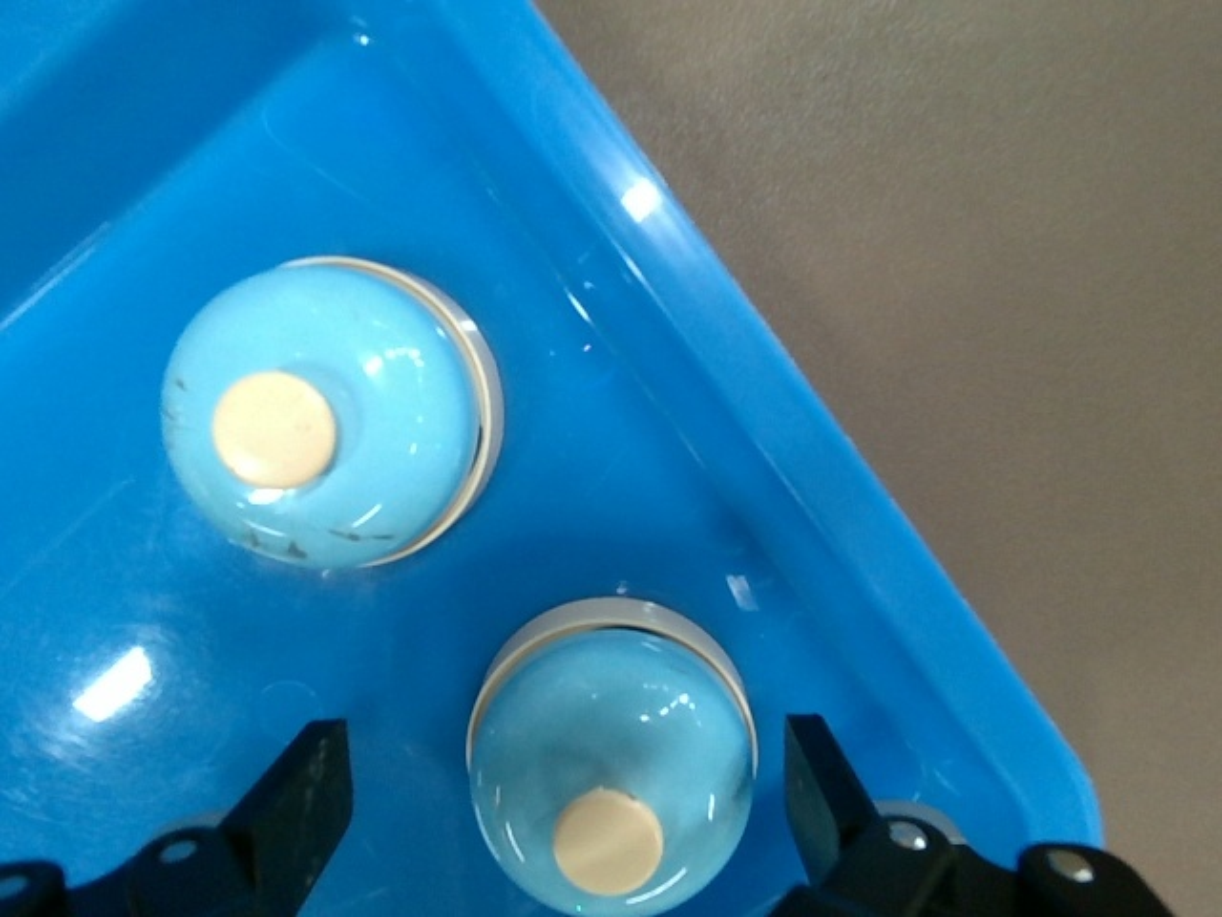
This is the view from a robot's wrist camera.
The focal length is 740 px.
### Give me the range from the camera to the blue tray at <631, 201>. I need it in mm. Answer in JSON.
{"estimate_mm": 130}

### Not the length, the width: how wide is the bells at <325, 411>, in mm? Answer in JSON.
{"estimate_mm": 63}

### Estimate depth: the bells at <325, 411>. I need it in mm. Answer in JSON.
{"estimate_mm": 125}

